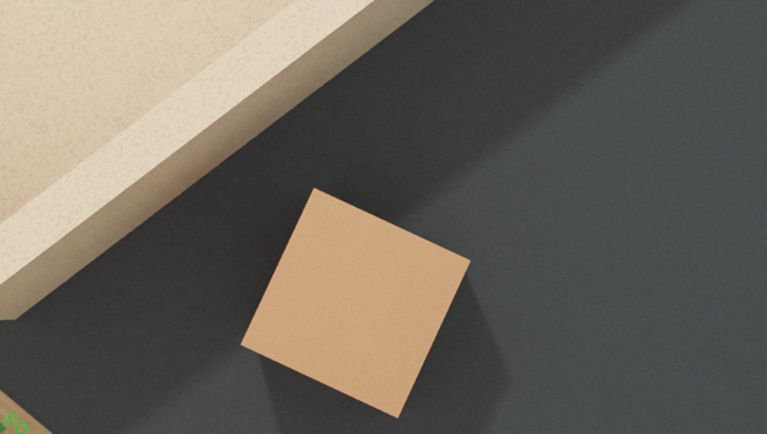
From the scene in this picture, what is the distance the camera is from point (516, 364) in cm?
51.6

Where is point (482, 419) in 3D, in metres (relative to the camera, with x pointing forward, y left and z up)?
(0.515, -0.031, -0.064)

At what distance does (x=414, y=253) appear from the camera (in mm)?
468

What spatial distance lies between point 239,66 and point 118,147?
0.039 m

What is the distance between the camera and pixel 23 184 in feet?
1.691

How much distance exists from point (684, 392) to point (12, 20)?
0.794 ft

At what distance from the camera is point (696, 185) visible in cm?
51.9

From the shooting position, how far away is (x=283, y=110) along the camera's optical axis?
0.512 meters

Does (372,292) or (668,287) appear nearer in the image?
(372,292)

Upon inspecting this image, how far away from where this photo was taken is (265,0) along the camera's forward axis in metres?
0.519

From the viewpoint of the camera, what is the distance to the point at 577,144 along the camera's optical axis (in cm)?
51.9

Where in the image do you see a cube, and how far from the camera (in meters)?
(355, 303), 0.468 meters

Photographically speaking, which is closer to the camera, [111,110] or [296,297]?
[296,297]

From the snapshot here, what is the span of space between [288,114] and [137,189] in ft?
0.258

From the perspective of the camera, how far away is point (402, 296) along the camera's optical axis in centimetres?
46.8

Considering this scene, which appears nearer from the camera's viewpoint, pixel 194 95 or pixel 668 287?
pixel 194 95

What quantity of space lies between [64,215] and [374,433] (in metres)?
0.129

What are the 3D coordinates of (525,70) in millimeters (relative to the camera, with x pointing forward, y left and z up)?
(521, -45, 47)
